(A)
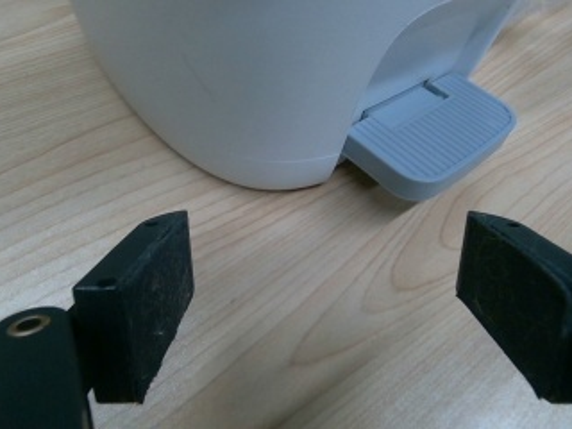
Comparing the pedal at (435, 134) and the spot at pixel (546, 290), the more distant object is the pedal at (435, 134).
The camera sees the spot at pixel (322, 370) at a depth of 12.2 cm.
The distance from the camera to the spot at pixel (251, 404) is 11.5 cm.
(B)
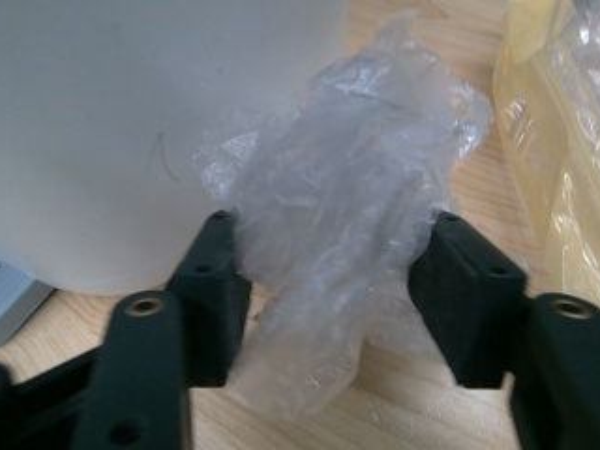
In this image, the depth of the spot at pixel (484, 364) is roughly 7.6 cm.
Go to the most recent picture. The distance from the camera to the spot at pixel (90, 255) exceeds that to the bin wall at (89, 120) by 3.5 cm.
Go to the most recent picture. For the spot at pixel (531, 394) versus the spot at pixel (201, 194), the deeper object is the spot at pixel (201, 194).
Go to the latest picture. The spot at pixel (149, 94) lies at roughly 9.1 cm from the camera.
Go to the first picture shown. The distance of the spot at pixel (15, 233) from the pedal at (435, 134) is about 15.6 cm.
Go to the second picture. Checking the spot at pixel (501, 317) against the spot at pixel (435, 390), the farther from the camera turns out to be the spot at pixel (435, 390).
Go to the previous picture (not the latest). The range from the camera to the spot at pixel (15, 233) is 13.7 cm.
